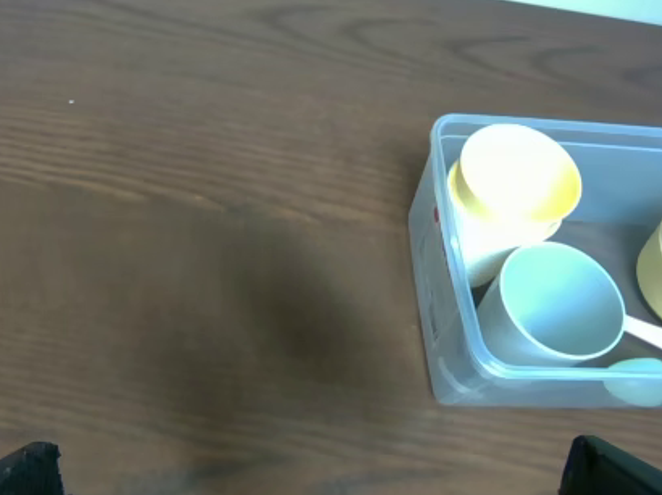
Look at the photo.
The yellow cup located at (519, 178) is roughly 78 millimetres across.
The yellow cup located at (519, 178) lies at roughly 333 millimetres from the camera.
